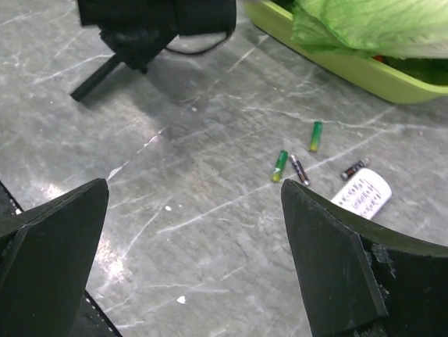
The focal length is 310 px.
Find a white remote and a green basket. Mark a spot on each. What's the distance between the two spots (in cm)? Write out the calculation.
White remote: at (365, 194), depth: about 36.6 cm
Green basket: at (382, 80), depth: about 38.5 cm
Gap in the image plane: about 14.4 cm
Depth gap = 38.5 - 36.6 = 1.9 cm
Straight-line distance = sqrt(gap in the image plane^2 + depth gap^2) = sqrt(14.4^2 + 1.9^2) = 14.5 cm
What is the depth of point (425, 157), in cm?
40.5
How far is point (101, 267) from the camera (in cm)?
36.6
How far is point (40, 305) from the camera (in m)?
0.090
